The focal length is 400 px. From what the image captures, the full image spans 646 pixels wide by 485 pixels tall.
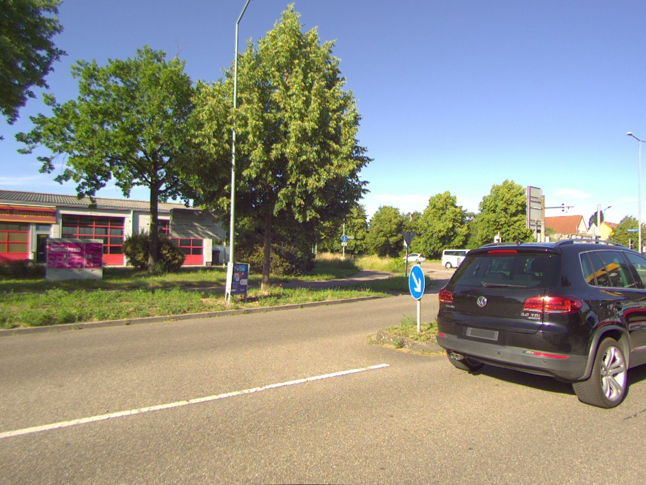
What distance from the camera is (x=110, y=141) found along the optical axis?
1630cm

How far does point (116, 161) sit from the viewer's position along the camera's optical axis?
1704cm

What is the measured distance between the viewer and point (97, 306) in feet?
30.6

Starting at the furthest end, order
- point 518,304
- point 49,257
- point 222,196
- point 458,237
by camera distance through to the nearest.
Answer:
1. point 458,237
2. point 49,257
3. point 222,196
4. point 518,304

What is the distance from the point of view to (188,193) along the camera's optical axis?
19.3m

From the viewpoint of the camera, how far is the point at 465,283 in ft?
15.1

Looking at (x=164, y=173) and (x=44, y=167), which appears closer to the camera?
(x=44, y=167)

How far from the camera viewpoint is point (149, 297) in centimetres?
1092

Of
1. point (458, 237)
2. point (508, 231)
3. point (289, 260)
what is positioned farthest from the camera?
point (458, 237)

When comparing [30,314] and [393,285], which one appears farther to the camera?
[393,285]

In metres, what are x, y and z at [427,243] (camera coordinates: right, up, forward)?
(18.47, -0.16, 71.12)

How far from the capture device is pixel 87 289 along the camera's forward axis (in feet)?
40.0

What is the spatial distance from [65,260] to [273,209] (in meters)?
9.37

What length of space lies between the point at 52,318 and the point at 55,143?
11276 millimetres

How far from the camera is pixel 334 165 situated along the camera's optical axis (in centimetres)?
1247

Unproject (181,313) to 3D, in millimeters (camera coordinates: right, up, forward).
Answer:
(-3537, -1701, 9804)

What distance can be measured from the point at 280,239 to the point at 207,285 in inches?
341

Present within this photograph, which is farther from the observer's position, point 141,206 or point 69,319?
point 141,206

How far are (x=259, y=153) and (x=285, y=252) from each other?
10599mm

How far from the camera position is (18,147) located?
1616 cm

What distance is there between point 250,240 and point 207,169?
10543 mm

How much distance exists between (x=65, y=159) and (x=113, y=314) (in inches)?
398

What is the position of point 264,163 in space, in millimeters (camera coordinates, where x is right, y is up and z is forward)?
(-1795, 2312, 12033)
